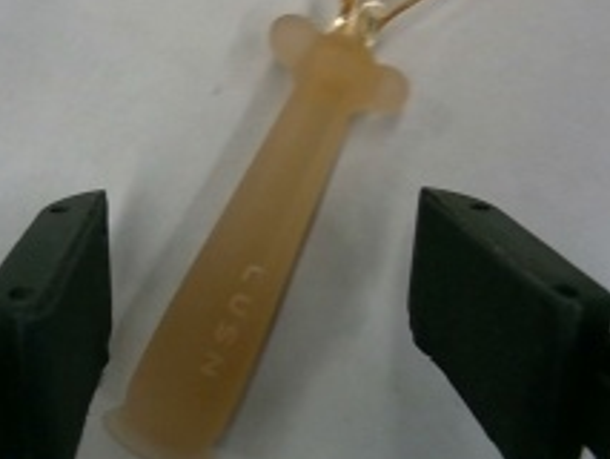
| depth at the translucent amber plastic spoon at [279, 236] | 11.0 centimetres |
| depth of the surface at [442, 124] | 12.5 centimetres |
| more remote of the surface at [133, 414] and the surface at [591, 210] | The surface at [591, 210] |
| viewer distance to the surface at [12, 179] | 11.1 centimetres |
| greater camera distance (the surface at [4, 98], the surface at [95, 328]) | The surface at [4, 98] |
